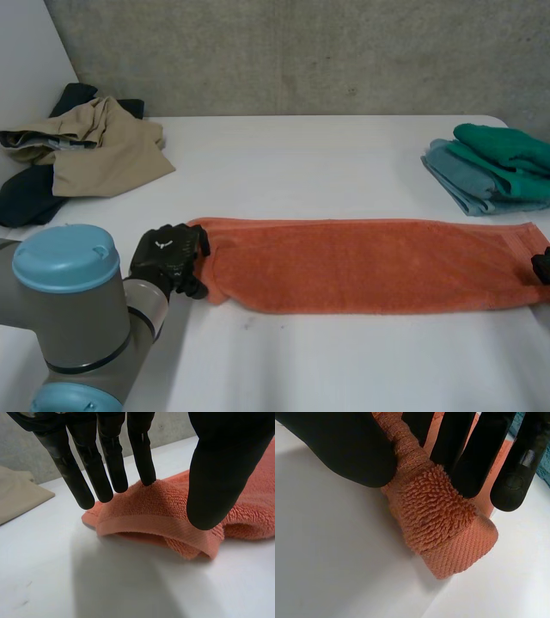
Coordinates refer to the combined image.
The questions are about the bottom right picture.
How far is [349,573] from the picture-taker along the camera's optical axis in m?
0.126

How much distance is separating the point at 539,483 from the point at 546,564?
0.104 metres

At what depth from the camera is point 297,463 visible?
140 mm

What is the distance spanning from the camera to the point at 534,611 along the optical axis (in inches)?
7.17

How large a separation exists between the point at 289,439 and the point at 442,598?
0.406 ft

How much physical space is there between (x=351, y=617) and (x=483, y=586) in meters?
0.088

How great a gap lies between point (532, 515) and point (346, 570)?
189 mm

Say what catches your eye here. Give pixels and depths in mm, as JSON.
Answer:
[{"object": "towel", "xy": [444, 526], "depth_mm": 119}]

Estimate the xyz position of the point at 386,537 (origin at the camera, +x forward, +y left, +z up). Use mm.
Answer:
(145, 14, -13)

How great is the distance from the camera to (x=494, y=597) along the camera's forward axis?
16.7 centimetres

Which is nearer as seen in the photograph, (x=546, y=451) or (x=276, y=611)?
(x=276, y=611)

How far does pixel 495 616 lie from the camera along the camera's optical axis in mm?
161

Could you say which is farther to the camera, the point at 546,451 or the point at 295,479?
the point at 546,451

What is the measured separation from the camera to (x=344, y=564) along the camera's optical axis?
4.98 inches

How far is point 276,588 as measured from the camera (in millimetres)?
109

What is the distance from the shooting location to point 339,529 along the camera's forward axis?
13.2 cm

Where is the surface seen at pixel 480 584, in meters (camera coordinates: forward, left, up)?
(0.166, -0.045, -0.045)
